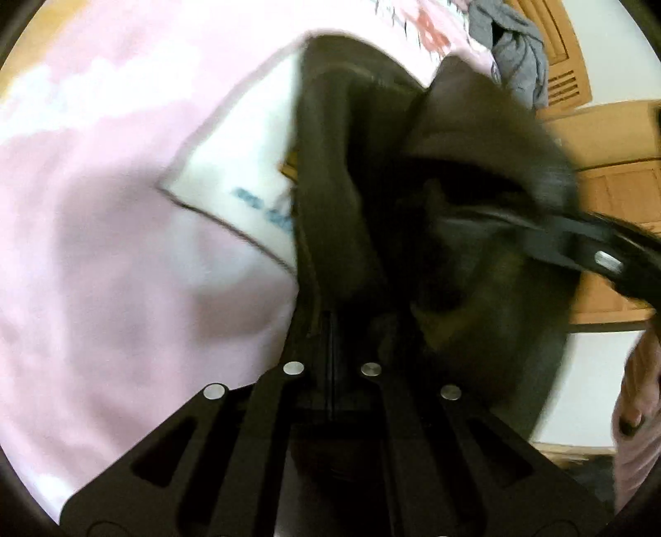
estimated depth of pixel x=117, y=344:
9.0 cm
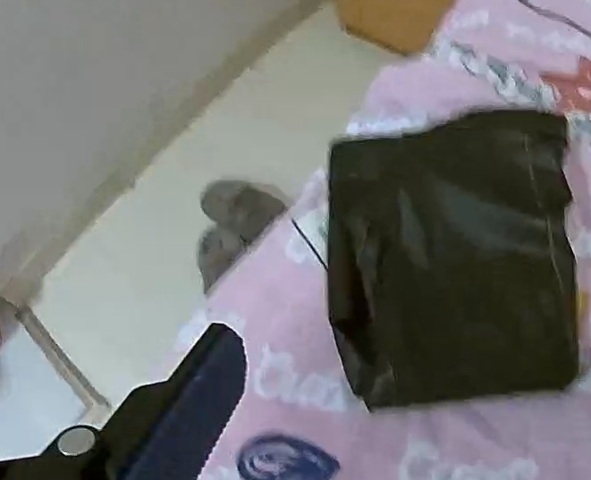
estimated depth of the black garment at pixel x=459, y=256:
63.7 cm
